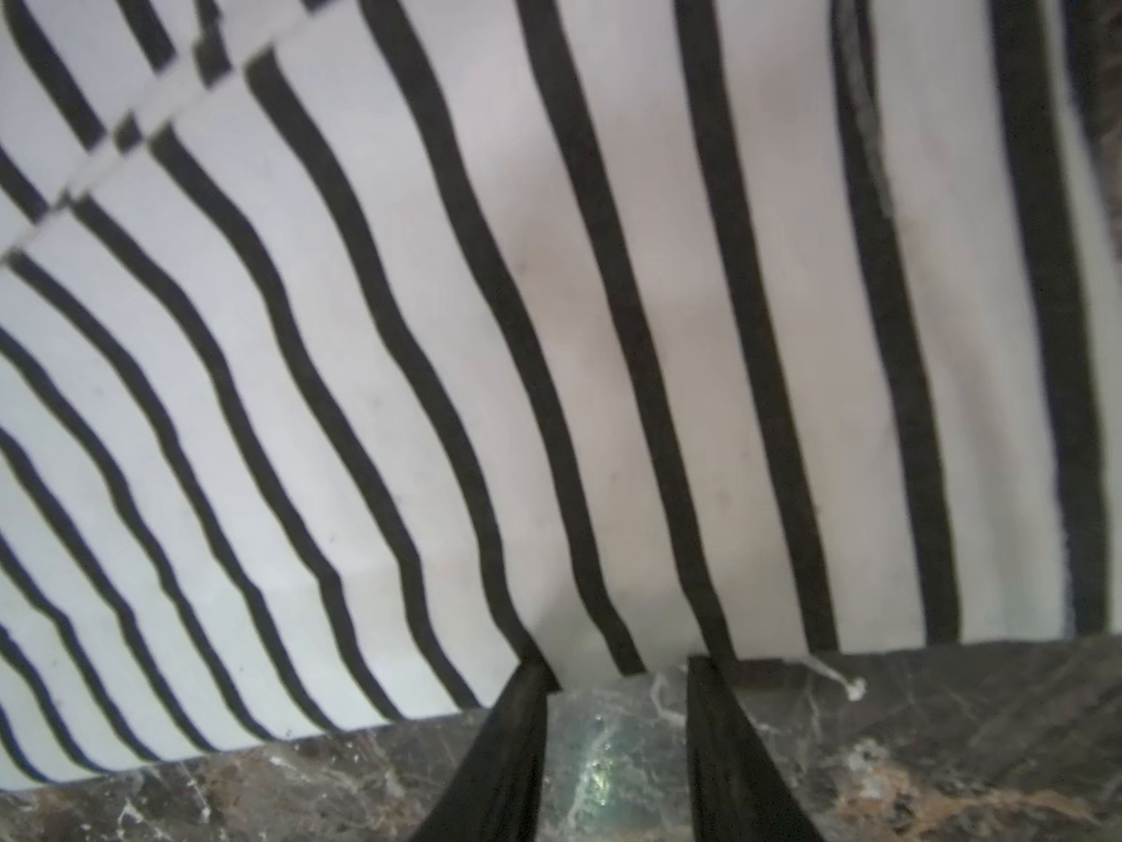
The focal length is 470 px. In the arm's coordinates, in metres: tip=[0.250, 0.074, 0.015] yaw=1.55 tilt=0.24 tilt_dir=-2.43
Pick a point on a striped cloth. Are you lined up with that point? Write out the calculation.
Striped cloth: at (590, 337)
Going straight down, the gripper lands at: (616, 660)
Gap right in the picture ≈ -0.005 m
Gap up in the picture ≈ 0.065 m
Picture right, in the arm's axes = (cos(yaw), sin(yaw)) = (cos(1.55), sin(1.55)) = (0.021, 1.000)
Picture up, in the arm's axes = (-sin(yaw), cos(yaw)) = (-1.000, 0.021)
Move = gap right * picture right + gap up * picture up = -0.005 * (0.021, 1.000) + 0.065 * (-1.000, 0.021) = (-0.065, -0.004) m
Goal = tip + move = (0.250, 0.074) + (-0.065, -0.004) = (0.185, 0.070) m
Length of the move = sqrt((-0.065)^2 + (-0.004)^2) = 0.065 m
Lined up (within 0.02 m)? 0.065 >= 0.02, so no
